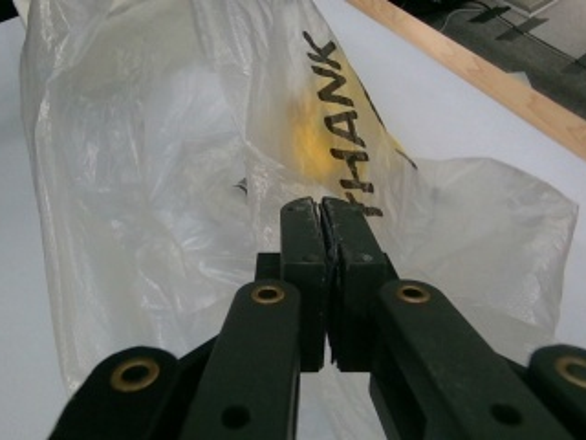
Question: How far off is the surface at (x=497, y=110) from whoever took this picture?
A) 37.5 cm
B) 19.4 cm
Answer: A

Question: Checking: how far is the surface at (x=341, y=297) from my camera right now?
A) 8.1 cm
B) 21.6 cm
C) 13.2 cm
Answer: A

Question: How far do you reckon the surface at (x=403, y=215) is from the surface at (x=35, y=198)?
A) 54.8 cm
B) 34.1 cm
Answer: B

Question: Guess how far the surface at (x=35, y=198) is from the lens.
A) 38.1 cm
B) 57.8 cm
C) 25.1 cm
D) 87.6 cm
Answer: A

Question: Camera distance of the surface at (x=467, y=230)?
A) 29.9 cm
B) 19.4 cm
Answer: A

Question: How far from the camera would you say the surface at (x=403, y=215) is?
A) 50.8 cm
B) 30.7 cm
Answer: B

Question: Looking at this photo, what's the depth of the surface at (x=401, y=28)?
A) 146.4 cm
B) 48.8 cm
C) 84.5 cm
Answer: B

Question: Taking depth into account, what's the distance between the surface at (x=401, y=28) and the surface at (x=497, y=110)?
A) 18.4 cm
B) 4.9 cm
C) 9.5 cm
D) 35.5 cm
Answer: A

